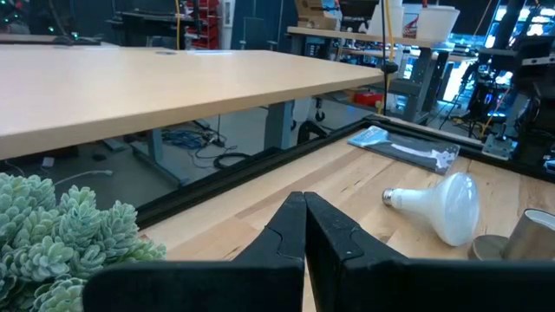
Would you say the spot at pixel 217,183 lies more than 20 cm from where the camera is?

Yes

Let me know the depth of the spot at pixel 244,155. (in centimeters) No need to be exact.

About 230 cm

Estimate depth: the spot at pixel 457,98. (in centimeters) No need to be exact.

About 345 cm

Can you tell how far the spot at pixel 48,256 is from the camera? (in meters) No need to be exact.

About 0.13 m

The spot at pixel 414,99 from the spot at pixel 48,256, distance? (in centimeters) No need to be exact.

About 221 cm

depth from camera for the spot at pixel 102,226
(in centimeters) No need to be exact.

About 16 cm

